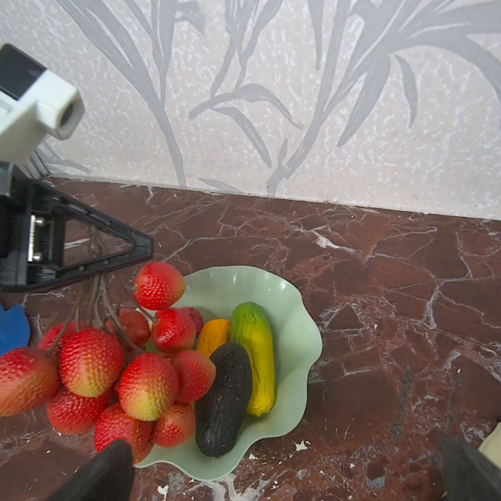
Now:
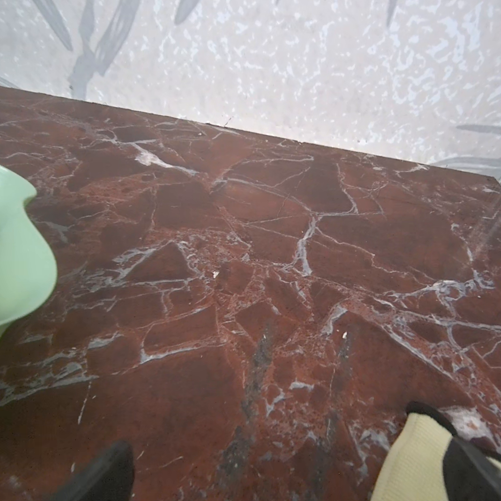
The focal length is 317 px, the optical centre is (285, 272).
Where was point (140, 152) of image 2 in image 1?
[318, 237]
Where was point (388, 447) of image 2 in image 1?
[484, 438]
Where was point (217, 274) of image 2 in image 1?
[376, 326]
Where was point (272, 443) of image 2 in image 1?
[415, 425]
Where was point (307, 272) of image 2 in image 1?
[433, 326]
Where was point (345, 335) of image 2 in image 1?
[459, 371]
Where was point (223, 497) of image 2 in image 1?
[393, 445]
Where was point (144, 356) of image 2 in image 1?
[345, 372]
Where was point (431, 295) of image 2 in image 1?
out of view
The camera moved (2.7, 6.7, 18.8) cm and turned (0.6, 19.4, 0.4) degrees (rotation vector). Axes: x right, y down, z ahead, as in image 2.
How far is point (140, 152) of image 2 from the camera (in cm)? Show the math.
Match in image 1: (318, 237)
Lens distortion: small, but non-square pixels can throw off triangulation
Depth by eye ≈ 32.8 cm
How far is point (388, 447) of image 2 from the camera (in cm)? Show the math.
Match in image 1: (484, 438)
Lens distortion: small, but non-square pixels can throw off triangulation
Depth by eye ≈ 17.4 cm
